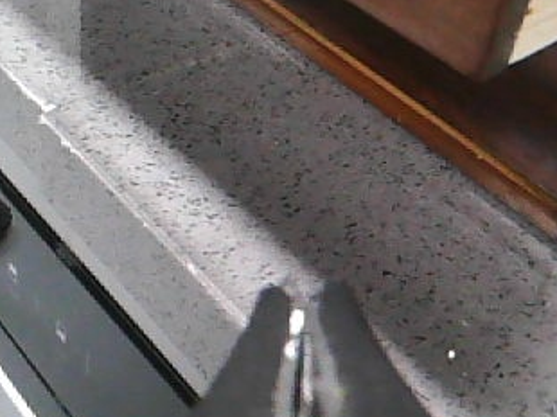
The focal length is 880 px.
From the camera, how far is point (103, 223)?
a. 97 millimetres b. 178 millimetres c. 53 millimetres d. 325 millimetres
d
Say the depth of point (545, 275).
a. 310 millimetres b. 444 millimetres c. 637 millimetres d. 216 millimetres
a
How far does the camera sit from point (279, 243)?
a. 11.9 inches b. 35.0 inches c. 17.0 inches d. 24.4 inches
a
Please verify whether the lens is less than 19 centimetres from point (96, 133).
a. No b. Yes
a
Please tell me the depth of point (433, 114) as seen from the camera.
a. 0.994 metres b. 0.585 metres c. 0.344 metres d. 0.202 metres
c
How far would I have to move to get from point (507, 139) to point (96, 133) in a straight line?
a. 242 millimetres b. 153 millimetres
b
